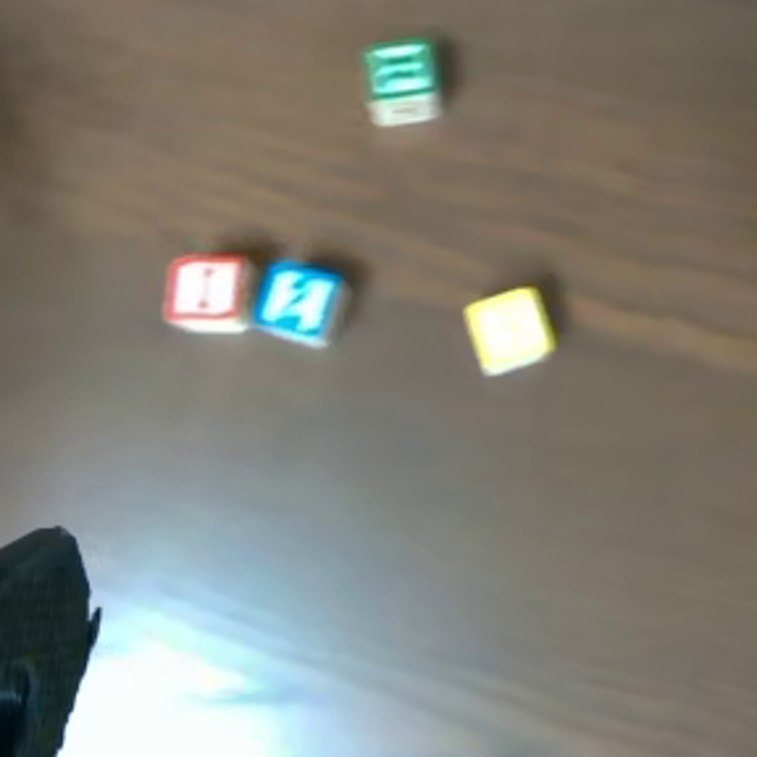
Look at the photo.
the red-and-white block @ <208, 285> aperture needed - 1.4 inches
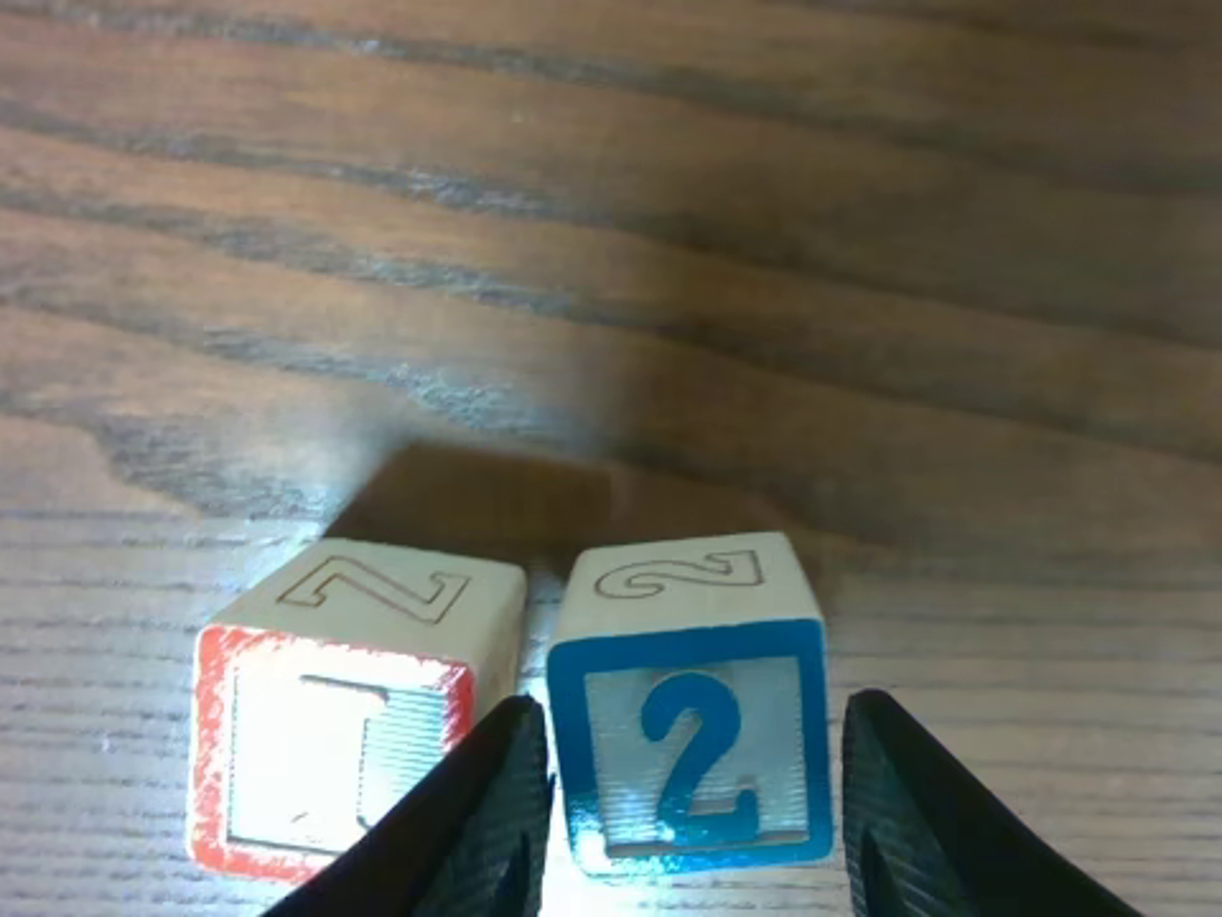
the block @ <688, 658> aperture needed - 1.1 inches
